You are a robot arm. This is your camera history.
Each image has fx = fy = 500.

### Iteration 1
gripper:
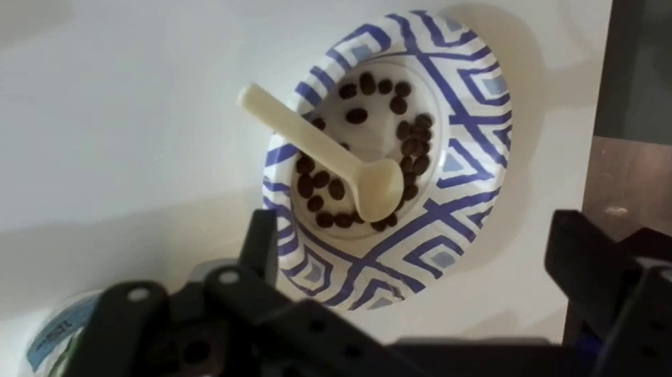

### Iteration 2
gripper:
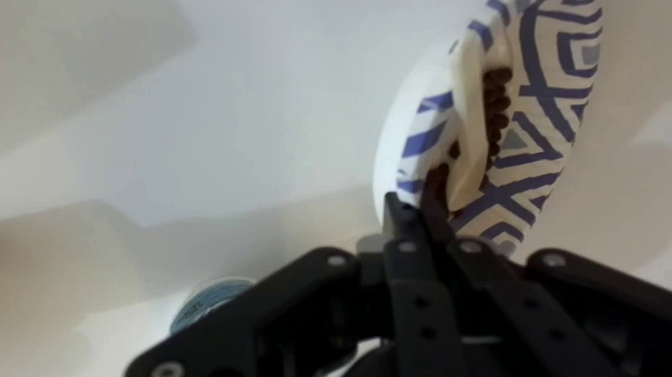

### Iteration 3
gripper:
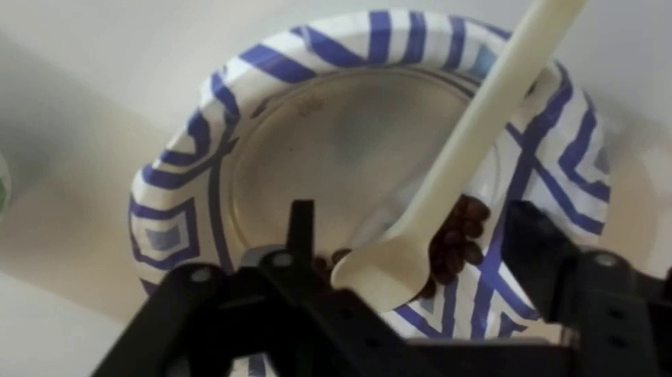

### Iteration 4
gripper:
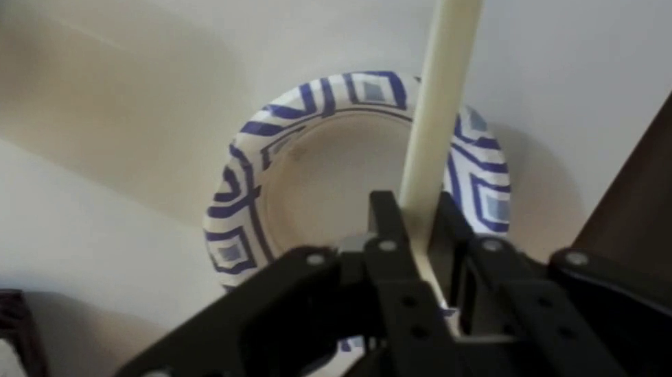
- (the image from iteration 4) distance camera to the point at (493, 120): 272 millimetres.
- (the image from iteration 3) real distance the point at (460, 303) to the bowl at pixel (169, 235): 121 millimetres.
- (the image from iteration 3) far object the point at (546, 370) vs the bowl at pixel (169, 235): The bowl at pixel (169, 235).
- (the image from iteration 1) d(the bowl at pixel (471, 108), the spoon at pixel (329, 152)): 100 millimetres.
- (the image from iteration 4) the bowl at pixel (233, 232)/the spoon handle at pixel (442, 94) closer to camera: The spoon handle.
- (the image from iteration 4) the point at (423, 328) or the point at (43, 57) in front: The point at (423, 328).
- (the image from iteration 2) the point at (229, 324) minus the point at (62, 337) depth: -140 millimetres.
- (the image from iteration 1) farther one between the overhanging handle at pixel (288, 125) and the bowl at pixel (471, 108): The bowl.
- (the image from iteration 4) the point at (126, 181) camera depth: 258 millimetres.
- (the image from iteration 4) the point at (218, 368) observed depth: 87 millimetres.
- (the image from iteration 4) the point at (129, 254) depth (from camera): 273 millimetres.
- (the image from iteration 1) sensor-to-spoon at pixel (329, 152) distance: 213 millimetres.
